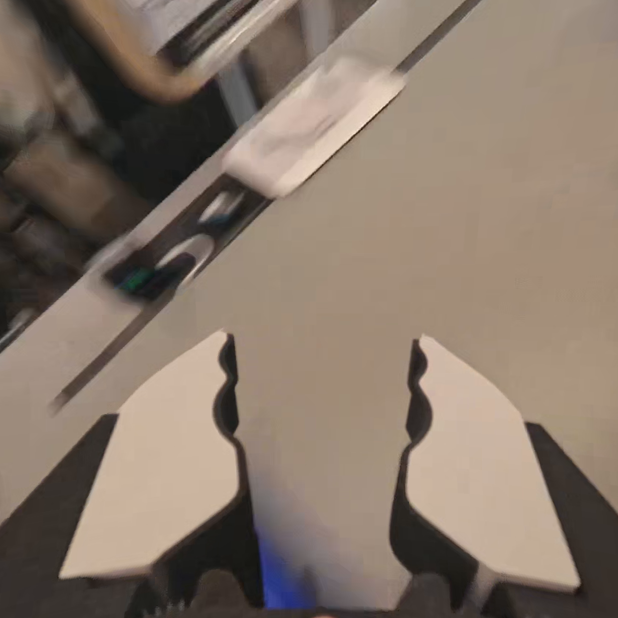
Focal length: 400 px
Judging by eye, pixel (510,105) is 490 millimeters from the camera.
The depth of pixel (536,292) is 350 millimeters.
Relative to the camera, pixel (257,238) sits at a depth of 525 millimeters.
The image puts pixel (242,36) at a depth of 451 millimeters.
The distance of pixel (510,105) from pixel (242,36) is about 301 millimeters.
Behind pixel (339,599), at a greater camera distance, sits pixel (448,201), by 173 millimeters.
